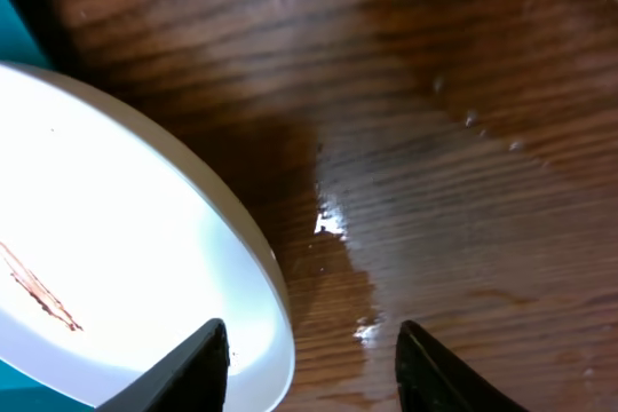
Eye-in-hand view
Q: The white plate located at (x=98, y=223) - right of the hand or not?
A: no
Q: How far must you still advance to be level with the white plate located at (x=98, y=223) (centimetres)? Reply in plain English.
A: Close to 7 cm.
